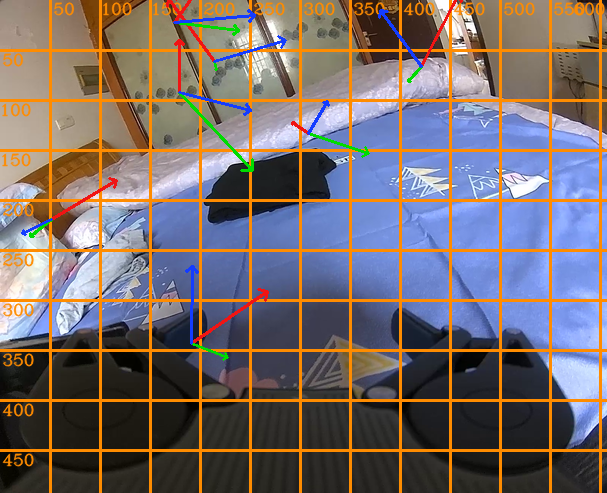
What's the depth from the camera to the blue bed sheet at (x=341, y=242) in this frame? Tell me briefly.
0.400m, roughly.
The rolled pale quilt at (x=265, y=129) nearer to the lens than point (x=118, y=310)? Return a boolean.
False
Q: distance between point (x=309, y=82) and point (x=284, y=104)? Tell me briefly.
Around 0.934m.
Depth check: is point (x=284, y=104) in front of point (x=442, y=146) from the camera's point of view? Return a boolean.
False
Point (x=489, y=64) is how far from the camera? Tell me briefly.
Estimated at 1.471m.
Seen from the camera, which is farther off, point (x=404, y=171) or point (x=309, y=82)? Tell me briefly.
My answer is point (x=309, y=82).
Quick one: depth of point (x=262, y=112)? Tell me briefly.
Its depth is about 1.318m.
